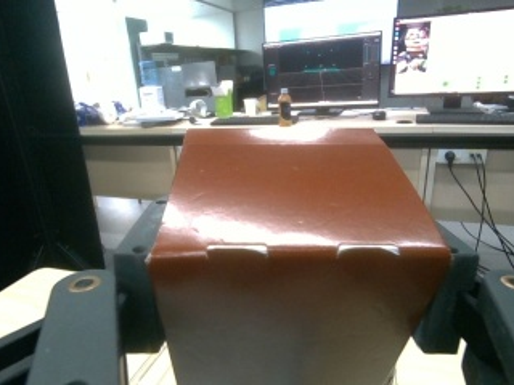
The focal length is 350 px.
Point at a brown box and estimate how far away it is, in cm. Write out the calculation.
Position in the image: (301, 257)
Opposite edges: (150, 256), (450, 256)
Span in pixels = 450 - 150 = 300 px
True span ≈ 5.6 cm
Distance = focal length · true span / span in pixels = 350 · 5.6 / 300 = 6.5 cm
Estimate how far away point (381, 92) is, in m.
1.751
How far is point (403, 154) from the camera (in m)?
1.475
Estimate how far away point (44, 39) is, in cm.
128.0
